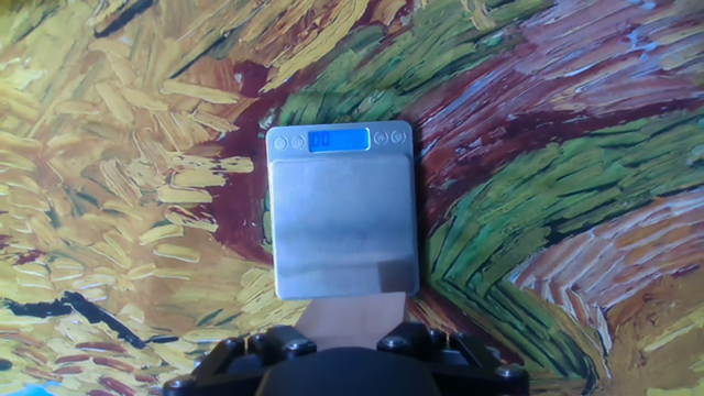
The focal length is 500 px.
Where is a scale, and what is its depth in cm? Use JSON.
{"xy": [343, 224], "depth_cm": 34.2}
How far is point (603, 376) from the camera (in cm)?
35.2
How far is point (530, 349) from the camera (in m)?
0.352
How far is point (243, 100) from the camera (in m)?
0.352
